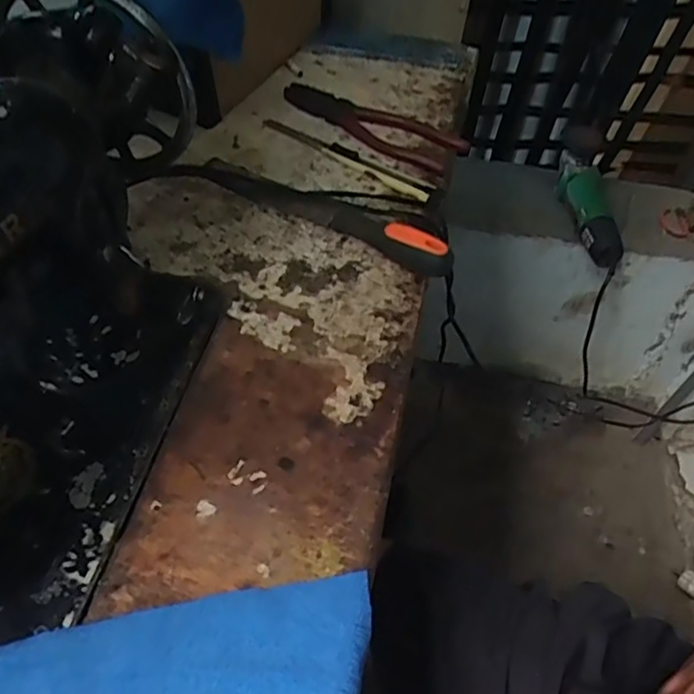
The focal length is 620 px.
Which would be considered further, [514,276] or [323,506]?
[514,276]

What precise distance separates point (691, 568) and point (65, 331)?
1.162 metres

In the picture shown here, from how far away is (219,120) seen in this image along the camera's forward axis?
0.616 m

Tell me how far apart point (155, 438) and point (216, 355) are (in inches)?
2.98

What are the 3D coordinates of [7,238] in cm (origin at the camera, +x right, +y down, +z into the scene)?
(-16.6, -5.3, 30.5)

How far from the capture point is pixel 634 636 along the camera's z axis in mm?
477

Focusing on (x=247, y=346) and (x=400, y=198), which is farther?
(x=400, y=198)

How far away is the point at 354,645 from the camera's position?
33.5cm

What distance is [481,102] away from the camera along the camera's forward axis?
1.159 meters

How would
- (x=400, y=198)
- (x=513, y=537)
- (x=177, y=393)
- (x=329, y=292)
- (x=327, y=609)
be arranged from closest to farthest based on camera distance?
(x=327, y=609) → (x=177, y=393) → (x=329, y=292) → (x=400, y=198) → (x=513, y=537)

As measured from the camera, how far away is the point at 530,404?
53.30 inches

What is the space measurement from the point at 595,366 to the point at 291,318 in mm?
1033

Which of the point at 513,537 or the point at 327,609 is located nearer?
the point at 327,609

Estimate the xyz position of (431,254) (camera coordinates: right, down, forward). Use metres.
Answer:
(0.067, -0.073, 0.492)

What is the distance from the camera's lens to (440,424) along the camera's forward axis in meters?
1.217

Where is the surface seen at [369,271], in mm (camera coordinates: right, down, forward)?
(19, -62, 511)

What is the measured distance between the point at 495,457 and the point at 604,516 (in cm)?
23.0

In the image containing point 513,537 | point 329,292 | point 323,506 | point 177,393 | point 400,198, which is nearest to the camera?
point 323,506

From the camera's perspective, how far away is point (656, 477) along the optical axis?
4.173 ft

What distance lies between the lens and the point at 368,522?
0.378 metres

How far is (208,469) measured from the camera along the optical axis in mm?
398

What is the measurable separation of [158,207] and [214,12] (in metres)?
0.169

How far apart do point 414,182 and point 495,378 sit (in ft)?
2.859
